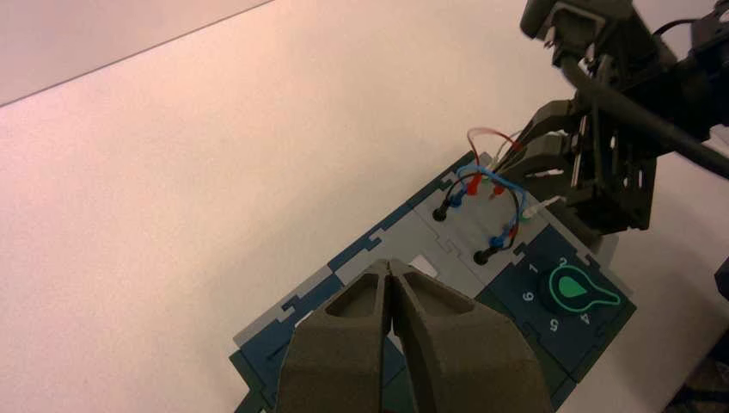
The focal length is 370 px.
Question: Pick the nearer of the surface at (508, 281) and the surface at (534, 181).
Answer: the surface at (534, 181)

Question: does the surface at (224, 258) sit closer to the lens than the surface at (321, 58) does
Reply YES or NO.
Answer: YES

Question: What's the z-distance of the surface at (164, 114) from the camera? I need it in cm.
Answer: 47.3 centimetres

Question: Report the point-to-point distance between the surface at (31, 26) and the surface at (321, 58). I need it in cm.
Answer: 37.2 centimetres

Question: I'd like the distance from the camera to the surface at (375, 95). I need it in cm.
Answer: 51.5 centimetres

